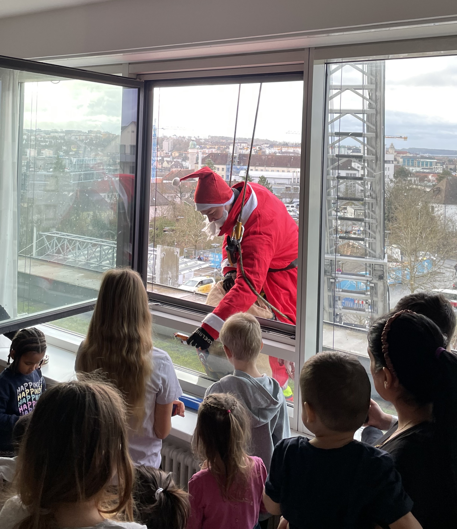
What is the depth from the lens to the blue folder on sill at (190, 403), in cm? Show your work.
Opposite edges: (178, 397), (199, 405)
True size across the line of sight ≈ 11.1 cm
Apparent size = √((199 − 178)² + (405 − 397)²) = 22 px
Focal length ≈ 500 px
Depth = focal length × true size / apparent size = 500 × 11.1 / 22 = 252.3 cm
